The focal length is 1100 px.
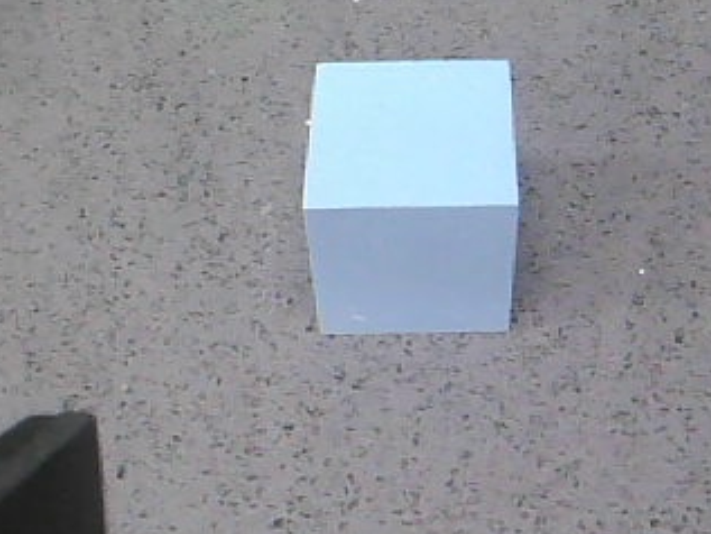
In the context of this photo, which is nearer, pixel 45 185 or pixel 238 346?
pixel 238 346

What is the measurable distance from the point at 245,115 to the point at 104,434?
138 millimetres

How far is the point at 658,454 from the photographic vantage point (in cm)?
31.5

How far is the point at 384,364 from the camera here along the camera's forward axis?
342 millimetres

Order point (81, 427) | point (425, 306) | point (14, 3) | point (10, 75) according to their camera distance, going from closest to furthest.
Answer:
point (81, 427)
point (425, 306)
point (10, 75)
point (14, 3)

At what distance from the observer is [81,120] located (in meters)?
0.421

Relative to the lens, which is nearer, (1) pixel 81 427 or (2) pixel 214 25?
(1) pixel 81 427

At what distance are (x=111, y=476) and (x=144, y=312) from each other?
0.058m

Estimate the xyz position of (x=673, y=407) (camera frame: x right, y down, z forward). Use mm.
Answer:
(95, 42, 325)

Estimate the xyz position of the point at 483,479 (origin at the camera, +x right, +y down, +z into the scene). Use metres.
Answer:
(0.037, 0.061, 0.315)

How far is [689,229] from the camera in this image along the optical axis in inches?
14.44

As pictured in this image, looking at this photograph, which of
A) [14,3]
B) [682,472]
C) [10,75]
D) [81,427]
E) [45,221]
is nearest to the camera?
[81,427]

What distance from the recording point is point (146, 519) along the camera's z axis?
1.037 ft

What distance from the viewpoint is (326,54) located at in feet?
1.432

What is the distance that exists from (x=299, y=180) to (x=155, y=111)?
0.068 m

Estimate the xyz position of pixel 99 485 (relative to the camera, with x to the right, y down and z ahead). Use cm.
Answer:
(-2.3, 2.0, 10.6)

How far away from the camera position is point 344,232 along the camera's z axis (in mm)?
311

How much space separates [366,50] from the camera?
1.433 feet

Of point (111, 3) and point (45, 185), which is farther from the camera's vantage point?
point (111, 3)

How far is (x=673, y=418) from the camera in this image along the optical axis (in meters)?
0.322

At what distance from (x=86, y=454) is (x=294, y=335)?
0.818 ft

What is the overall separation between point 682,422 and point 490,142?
3.97 inches

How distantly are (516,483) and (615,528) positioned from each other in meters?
0.030
